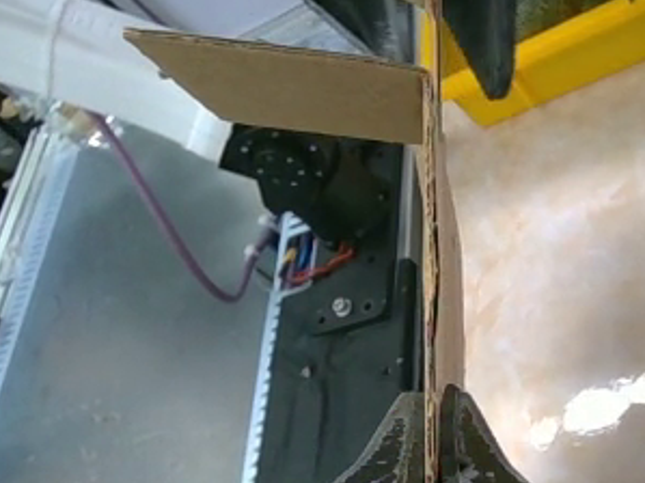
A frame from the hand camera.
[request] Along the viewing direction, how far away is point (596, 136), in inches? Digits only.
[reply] 21.8
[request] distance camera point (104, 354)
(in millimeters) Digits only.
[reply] 783
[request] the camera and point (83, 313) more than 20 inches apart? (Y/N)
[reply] Y.
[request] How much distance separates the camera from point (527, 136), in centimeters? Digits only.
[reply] 59.5
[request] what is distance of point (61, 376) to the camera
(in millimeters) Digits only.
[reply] 809
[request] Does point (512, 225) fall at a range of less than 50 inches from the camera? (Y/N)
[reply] Y.
